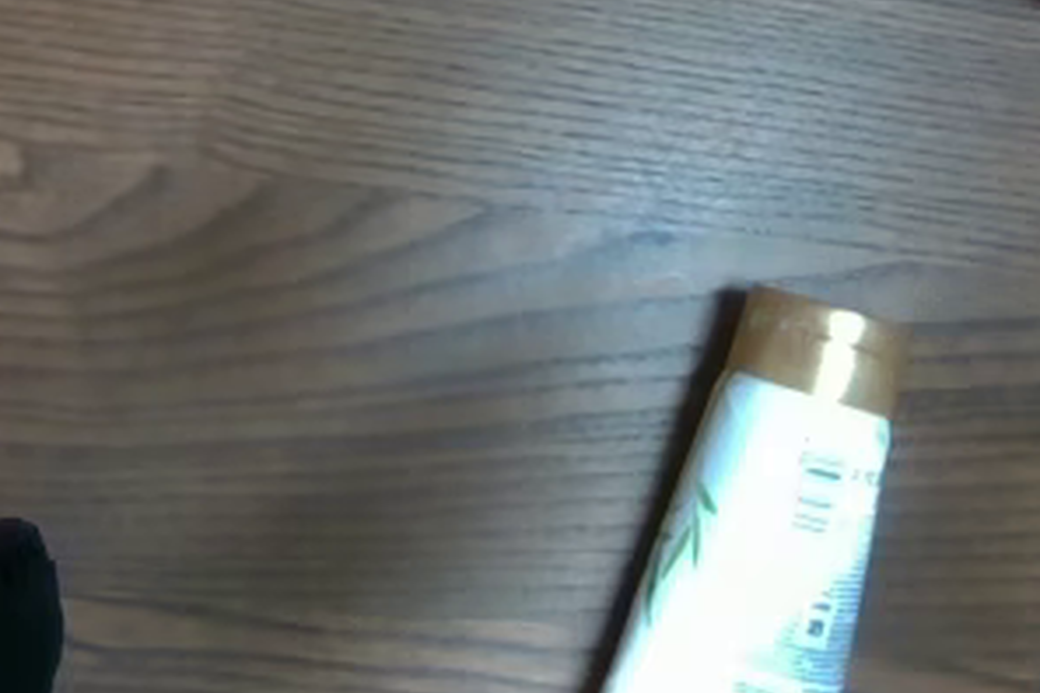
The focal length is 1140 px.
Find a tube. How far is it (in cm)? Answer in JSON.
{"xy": [723, 691], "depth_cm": 29.9}
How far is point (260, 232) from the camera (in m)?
0.329
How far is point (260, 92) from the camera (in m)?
0.333
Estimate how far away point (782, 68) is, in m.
0.358
